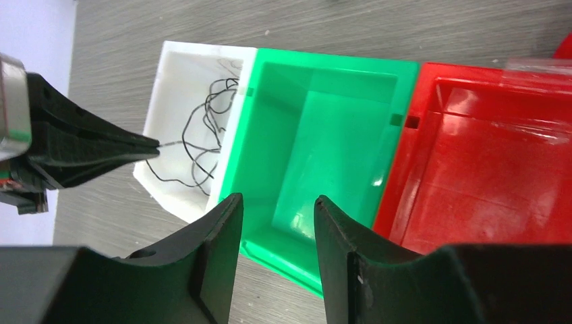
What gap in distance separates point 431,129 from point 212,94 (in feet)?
0.795

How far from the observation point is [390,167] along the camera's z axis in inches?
6.79

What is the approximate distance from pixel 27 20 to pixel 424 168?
0.774 metres

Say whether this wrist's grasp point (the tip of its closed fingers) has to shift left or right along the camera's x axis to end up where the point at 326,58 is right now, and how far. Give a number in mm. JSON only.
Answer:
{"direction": "right", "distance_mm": 33}

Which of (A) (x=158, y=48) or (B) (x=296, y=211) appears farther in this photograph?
(A) (x=158, y=48)

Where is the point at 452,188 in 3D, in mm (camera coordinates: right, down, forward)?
(128, 17, 219)

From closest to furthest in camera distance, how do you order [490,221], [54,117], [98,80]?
[54,117]
[490,221]
[98,80]

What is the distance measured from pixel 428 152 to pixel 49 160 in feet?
0.826

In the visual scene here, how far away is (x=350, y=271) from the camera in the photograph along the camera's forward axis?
2.72 inches

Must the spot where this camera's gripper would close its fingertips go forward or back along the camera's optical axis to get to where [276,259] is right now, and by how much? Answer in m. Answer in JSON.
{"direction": "forward", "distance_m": 0.098}

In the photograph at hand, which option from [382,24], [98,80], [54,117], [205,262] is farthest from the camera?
[98,80]

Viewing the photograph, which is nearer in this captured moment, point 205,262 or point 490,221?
point 205,262

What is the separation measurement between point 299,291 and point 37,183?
0.226m

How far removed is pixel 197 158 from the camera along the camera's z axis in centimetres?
35.2

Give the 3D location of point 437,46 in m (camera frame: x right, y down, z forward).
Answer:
(0.124, -0.096, 0.232)

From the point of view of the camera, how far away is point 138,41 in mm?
450

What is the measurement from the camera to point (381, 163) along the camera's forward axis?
17.5cm

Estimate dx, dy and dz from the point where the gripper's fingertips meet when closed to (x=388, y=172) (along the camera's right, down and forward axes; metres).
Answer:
(0.066, -0.014, 0.023)

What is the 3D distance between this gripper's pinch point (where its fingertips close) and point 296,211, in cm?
14.0

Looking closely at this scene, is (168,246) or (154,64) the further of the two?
(154,64)

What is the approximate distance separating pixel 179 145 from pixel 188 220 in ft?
0.273

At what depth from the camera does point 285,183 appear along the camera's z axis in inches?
11.54

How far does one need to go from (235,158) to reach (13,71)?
0.451ft

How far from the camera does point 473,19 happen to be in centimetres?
22.0

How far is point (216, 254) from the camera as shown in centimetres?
8.8

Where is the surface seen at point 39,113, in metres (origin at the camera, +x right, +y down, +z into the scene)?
(-0.140, -0.030, 0.166)

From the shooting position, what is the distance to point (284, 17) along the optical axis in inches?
12.23
